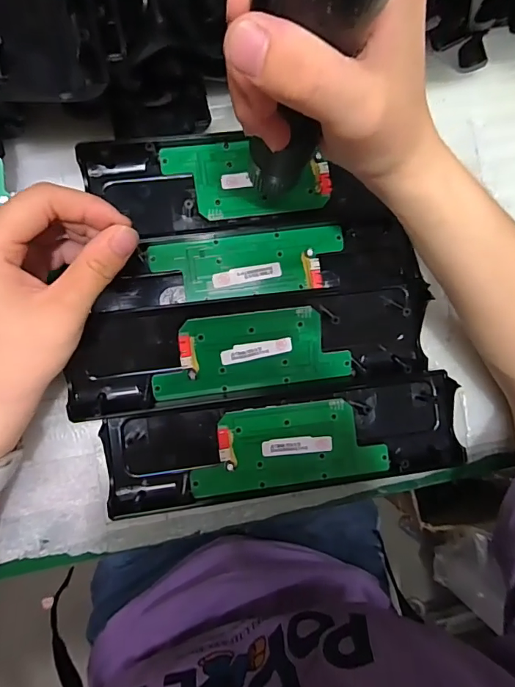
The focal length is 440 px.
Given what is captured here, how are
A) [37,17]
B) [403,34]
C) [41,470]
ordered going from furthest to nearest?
1. [41,470]
2. [37,17]
3. [403,34]

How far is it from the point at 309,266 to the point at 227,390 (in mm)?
105

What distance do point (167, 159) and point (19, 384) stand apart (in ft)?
0.611

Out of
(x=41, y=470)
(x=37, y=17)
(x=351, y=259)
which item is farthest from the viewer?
(x=351, y=259)

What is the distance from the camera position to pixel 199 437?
1.019ft

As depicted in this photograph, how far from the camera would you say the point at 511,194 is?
35.4cm

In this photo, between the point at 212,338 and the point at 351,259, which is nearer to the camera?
the point at 212,338

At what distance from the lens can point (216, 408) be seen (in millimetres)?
311

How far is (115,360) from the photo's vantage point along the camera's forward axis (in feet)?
0.968

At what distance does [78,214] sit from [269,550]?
362mm

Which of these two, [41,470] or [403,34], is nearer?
[403,34]

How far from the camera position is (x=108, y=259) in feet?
0.743

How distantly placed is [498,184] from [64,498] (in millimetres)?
399

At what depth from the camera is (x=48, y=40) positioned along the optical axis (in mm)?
235

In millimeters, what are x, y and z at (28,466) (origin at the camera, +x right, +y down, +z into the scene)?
(-155, 83, 301)

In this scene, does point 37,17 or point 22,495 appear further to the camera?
point 22,495

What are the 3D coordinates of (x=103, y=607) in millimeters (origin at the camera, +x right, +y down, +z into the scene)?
(-160, 273, 461)

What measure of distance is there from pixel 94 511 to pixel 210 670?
126mm

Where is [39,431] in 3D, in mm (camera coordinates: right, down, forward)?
(-148, 60, 301)

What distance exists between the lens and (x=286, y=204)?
32.5cm

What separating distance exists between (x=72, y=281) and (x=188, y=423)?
133mm

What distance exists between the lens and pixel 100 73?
23.5 centimetres

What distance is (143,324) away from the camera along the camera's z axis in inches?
11.79
